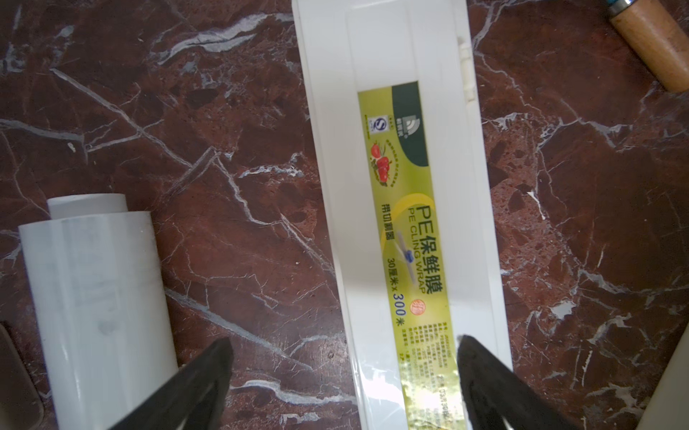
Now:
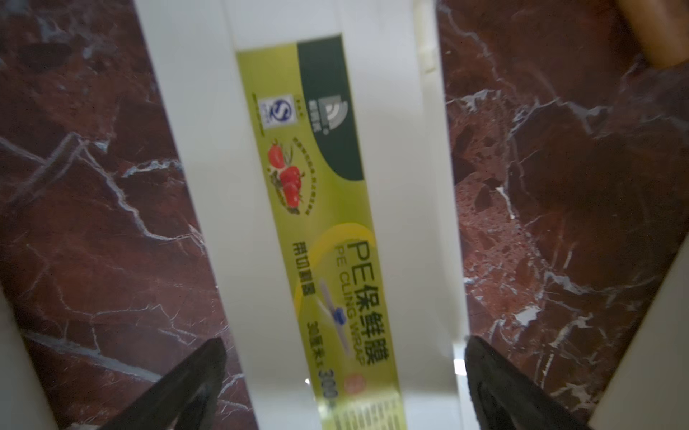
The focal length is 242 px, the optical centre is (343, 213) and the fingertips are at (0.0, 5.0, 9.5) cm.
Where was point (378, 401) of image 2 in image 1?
[434, 322]
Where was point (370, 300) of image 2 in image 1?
[430, 246]
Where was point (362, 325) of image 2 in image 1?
[424, 264]
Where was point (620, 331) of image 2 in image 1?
[663, 334]
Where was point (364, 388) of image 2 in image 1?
[424, 311]
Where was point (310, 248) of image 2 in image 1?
[392, 208]
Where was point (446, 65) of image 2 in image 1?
[481, 94]
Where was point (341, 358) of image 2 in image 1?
[408, 286]
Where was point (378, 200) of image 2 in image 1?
[437, 179]
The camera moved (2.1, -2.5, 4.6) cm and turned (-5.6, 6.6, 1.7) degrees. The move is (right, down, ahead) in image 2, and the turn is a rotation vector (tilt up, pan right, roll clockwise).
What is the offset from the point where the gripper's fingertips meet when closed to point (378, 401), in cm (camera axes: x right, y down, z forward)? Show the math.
Same point in image 1: (434, 322)
Lens distortion: small
Corrected for the turn = (434, 322) rotated by (5.6, -6.6, -1.7) degrees = (403, 289)
Disparity in y = 289 - 401 = -112 px
Pixels from centre = 289 - 213 = 76 px
Depth = (focal length * move down - pixels from centre * move ahead) / disparity = (242 * (-2.5) - 76 * 4.6) / (-112) = (-605 - 349.6) / (-112) = -954.6 / (-112) = 8.5 cm
Right of the camera ~ 1.2 cm
Down from the camera ~ 6.2 cm
From the fingertips = (right, down, depth) - fingertips = (1.2, 6.2, 8.5) - (0.0, 5.0, 9.5) = (1.2, 1.2, -1.0) cm
Is that point where the fingertips would close? yes
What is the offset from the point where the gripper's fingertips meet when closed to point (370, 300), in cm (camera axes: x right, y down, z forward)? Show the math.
Same point in image 1: (430, 246)
Lens distortion: small
Corrected for the turn = (430, 246) rotated by (5.6, -6.6, -1.7) degrees = (400, 219)
Disparity in y = 219 - 300 = -81 px
Pixels from centre = 219 - 213 = 6 px
Depth = (focal length * move down - pixels from centre * move ahead) / disparity = (242 * (-2.5) - 6 * 4.6) / (-81) = (-605 - 27.6) / (-81) = -632.6 / (-81) = 7.8 cm
Right of the camera ~ 0.9 cm
Down from the camera ~ 2.6 cm
From the fingertips = (right, down, depth) - fingertips = (0.9, 2.6, 7.8) - (0.0, 5.0, 9.5) = (0.9, -2.4, -1.7) cm
Is that point where the fingertips would close? no
